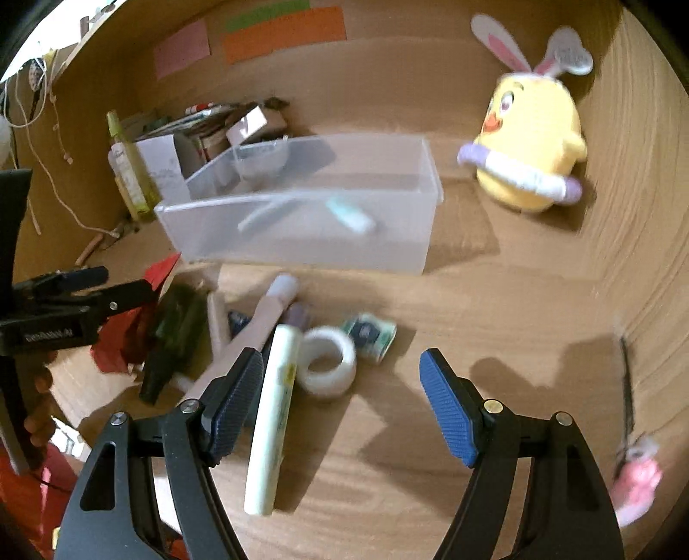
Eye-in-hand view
<question>Depth estimate for point (x=265, y=206), please. Use inches. A rough figure will do. Spell it out.</question>
<answer>eight inches</answer>
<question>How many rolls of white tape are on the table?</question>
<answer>Just one.</answer>
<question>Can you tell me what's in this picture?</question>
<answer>A gripper with blue pads is over a wooden table holding a clear plastic bin, a pile of small items including a pale tube and a ring-shaped roll, and a yellow plush toy at the back.</answer>
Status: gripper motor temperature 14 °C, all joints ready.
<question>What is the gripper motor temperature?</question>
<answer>The gripper motor temperature is 14 °C.</answer>
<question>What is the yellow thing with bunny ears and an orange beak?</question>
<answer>It is a plush toy that looks like a chick wearing bunny ears.</answer>
